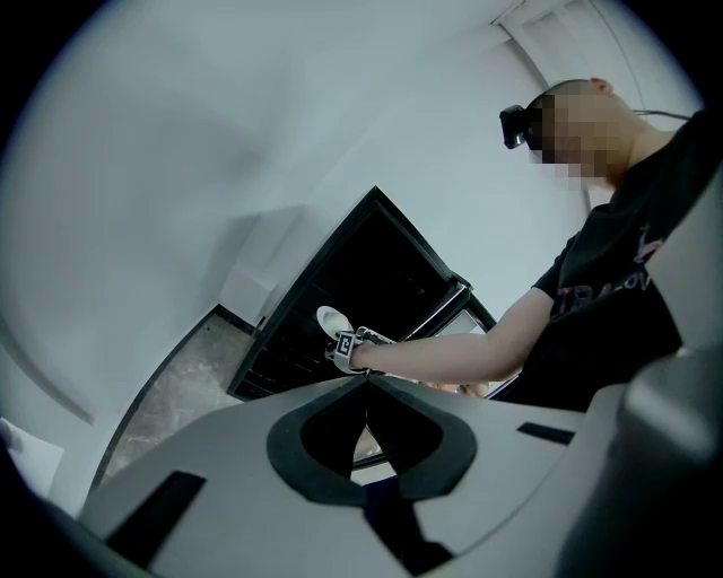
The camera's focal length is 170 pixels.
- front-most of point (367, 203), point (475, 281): point (367, 203)
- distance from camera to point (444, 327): 46 cm
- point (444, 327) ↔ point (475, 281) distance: 83 cm
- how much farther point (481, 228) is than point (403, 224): 55 cm
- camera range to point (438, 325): 45 cm
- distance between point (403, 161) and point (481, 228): 63 cm
